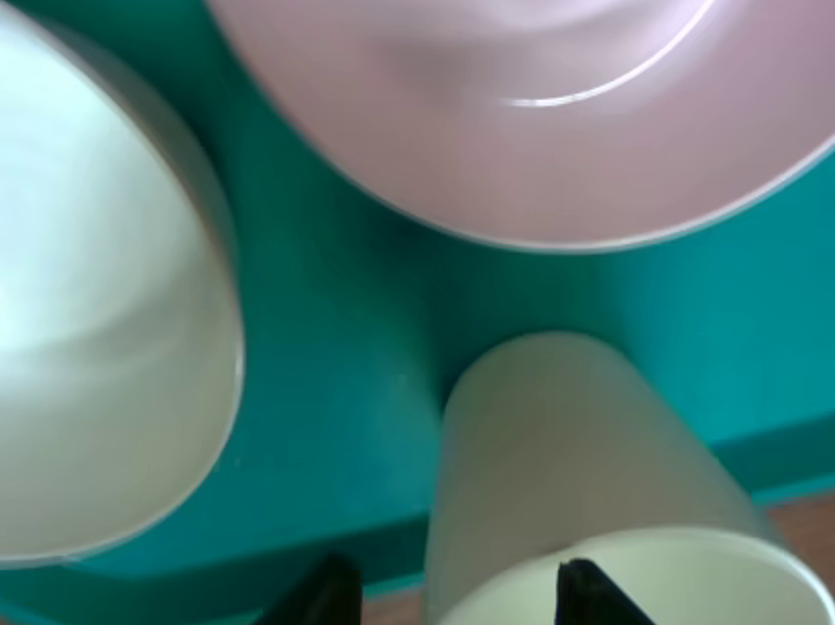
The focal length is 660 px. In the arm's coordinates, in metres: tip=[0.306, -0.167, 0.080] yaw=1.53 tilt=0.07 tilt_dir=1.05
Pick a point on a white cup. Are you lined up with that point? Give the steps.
White cup: at (583, 479)
Where the gripper would land: (437, 323)
Error right in the picture ≈ 0.023 m
Error up in the picture ≈ 0.004 m
Picture right, in the arm's axes = (cos(yaw), sin(yaw)) = (cos(1.53), sin(1.53)) = (0.041, 0.999)
Picture up, in the arm's axes = (-sin(yaw), cos(yaw)) = (-0.999, 0.041)
Move = error right * picture right + error up * picture up = 0.023 * (0.041, 0.999) + 0.004 * (-0.999, 0.041) = (-0.003, 0.023) m
New position = tip + move = (0.306, -0.167) + (-0.003, 0.023) = (0.303, -0.144) m
Length of the move = sqrt((-0.003)^2 + 0.023^2) = 0.023 m
Lined up (within 0.02 m)? 0.023 >= 0.02, so no
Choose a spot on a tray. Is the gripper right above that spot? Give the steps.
Tray: at (817, 322)
Where the gripper would land: (437, 323)
Error right in the picture ≈ 0.104 m
Error up in the picture ≈ -0.002 m
Picture right, in the arm's axes = (cos(yaw), sin(yaw)) = (cos(1.53), sin(1.53)) = (0.041, 0.999)
Picture up, in the arm's axes = (-sin(yaw), cos(yaw)) = (-0.999, 0.041)
Move = error right * picture right + error up * picture up = 0.104 * (0.041, 0.999) + (-0.002) * (-0.999, 0.041) = (0.006, 0.104) m
New position = tip + move = (0.306, -0.167) + (0.006, 0.104) = (0.312, -0.063) m
Length of the move = sqrt(0.006^2 + 0.104^2) = 0.104 m
Lined up (within 0.02 m)? 0.104 >= 0.02, so no
